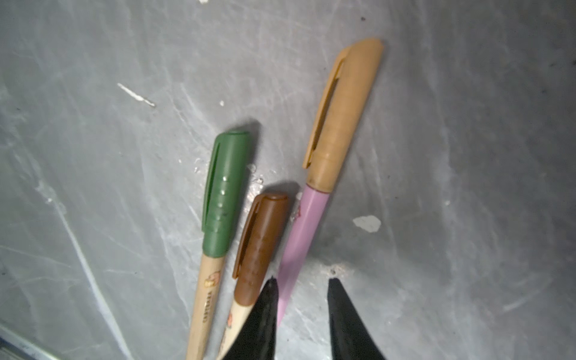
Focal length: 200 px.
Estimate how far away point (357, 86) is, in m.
0.077
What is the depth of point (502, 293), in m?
0.105
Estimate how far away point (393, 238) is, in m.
0.102
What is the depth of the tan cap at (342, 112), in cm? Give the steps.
Physical span ≈ 1.7 cm
Opposite edges: (319, 104), (359, 119)
Span in pixels = sqrt((359 - 319)^2 + (119 - 104)^2) = 43 px
Depth = focal length * physical span / span in pixels = 200 * 1.7 / 43 = 7.9 cm
